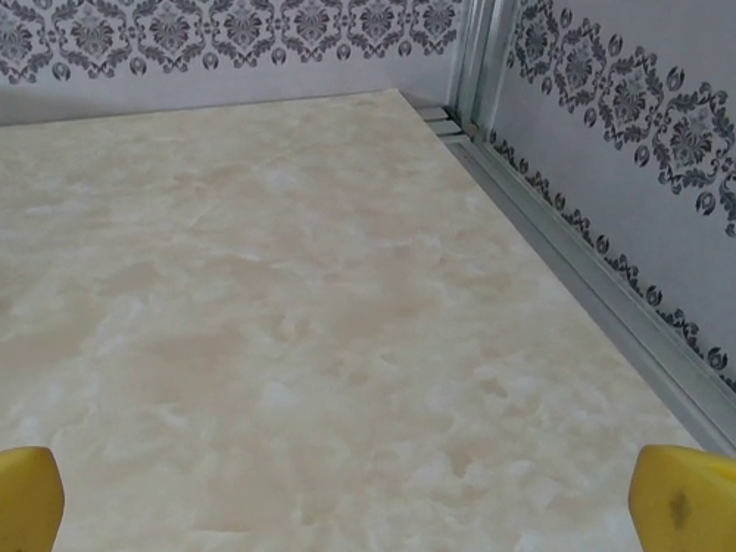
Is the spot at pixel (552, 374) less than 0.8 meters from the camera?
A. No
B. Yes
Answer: B. Yes
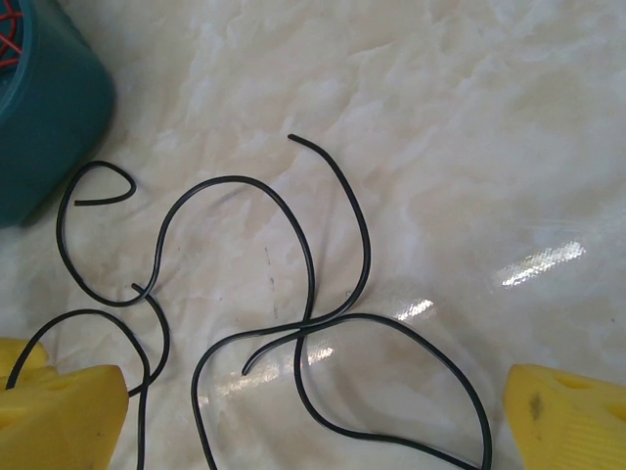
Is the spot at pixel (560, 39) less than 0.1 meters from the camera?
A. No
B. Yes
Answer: A. No
